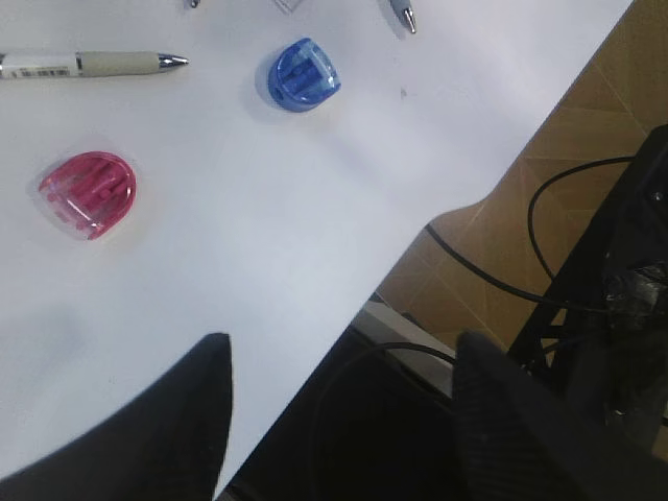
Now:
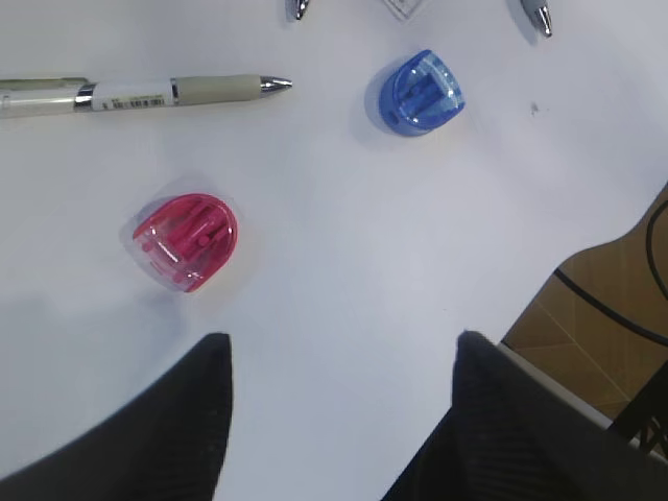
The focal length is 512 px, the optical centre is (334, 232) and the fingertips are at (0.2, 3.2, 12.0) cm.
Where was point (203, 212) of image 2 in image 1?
[104, 168]
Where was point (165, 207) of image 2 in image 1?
[69, 163]
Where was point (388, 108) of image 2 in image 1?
[274, 85]
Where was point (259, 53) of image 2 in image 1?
[158, 34]
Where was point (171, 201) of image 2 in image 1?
[75, 157]
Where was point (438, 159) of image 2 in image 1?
[320, 131]
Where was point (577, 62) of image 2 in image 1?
[440, 56]
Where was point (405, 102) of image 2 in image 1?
[288, 81]
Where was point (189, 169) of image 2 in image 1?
[92, 132]
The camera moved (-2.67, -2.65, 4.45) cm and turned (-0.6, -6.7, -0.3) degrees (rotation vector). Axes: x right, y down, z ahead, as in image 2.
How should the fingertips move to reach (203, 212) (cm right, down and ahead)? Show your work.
Same point in image 1: (104, 168)
Lens distortion: small
Without the rotation = (104, 168) rotated by (0.6, 6.7, 0.3) degrees = (173, 164)
Shift in y = 164 - 212 = -48 px
Pixels from centre = 164 - 232 = -68 px
Depth = (focal length * move down - pixels from centre * move ahead) / shift = (512 * (-2.65) - (-68) * 4.45) / (-48) = (-1356.8 - (-302.6)) / (-48) = -1054.2 / (-48) = 22.0 cm
Right of the camera = (x - centre x) * depth / focal length = (203 - 334) * 22.0 / 512 = -5.6 cm
Down from the camera = (y - centre y) * depth / focal length = (212 - 232) * 22.0 / 512 = -0.9 cm
From the fingertips = (right, down, depth) - fingertips = (-5.6, -0.9, 22.0) - (0.2, 3.2, 12.0) = (-5.8, -4.1, 10.0) cm
Is that point where the fingertips would close? no
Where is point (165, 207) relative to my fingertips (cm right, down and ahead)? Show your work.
Same point in image 1: (69, 163)
Lens distortion: small
Without the rotation = (69, 163) rotated by (0.6, 6.7, 0.3) degrees = (141, 160)
Shift in y = 160 - 207 = -47 px
Pixels from centre = 160 - 232 = -72 px
Depth = (focal length * move down - pixels from centre * move ahead) / shift = (512 * (-2.65) - (-72) * 4.45) / (-47) = (-1356.8 - (-320.4)) / (-47) = -1036.4 / (-47) = 22.1 cm
Right of the camera = (x - centre x) * depth / focal length = (165 - 334) * 22.1 / 512 = -7.3 cm
Down from the camera = (y - centre y) * depth / focal length = (207 - 232) * 22.1 / 512 = -1.1 cm
From the fingertips = (right, down, depth) - fingertips = (-7.3, -1.1, 22.1) - (0.2, 3.2, 12.0) = (-7.5, -4.3, 10.1) cm
Is that point where the fingertips would close? no
